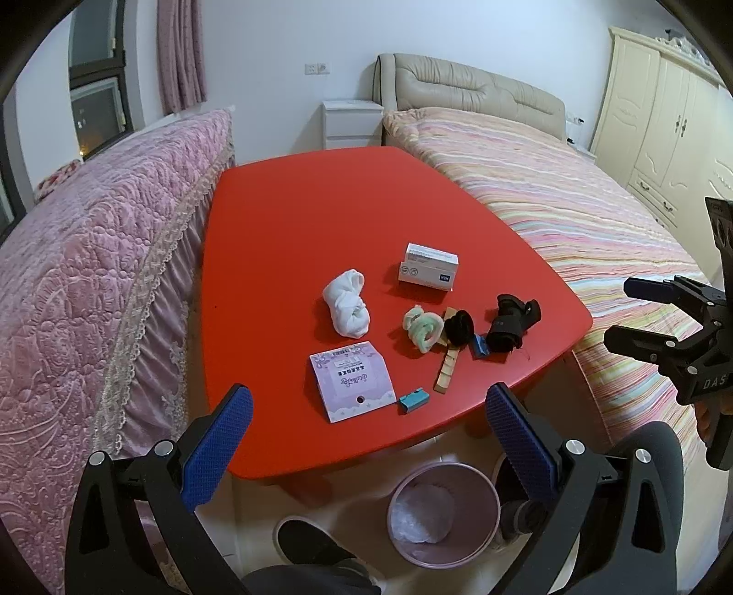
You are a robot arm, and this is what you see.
* **the striped bed @ x=573, y=202 → the red table @ x=293, y=220 length (cm):** 99
* **the red table @ x=293, y=220 camera depth (cm):** 44
* **farthest of the striped bed @ x=573, y=202 and the white sock ball @ x=347, y=309:** striped bed
* **the spot at x=419, y=213 range from camera (cm):** 48
* **less depth (the white box @ x=429, y=273 vs the purple paper packet @ x=352, y=386):** purple paper packet
* **distance camera to the wooden strip @ x=447, y=371 (cm):** 27
* **the white nightstand @ x=352, y=124 distance from lens (cm):** 142
* **more remote of the spot at x=398, y=268 and the pink waste bin @ x=442, y=513:** pink waste bin @ x=442, y=513
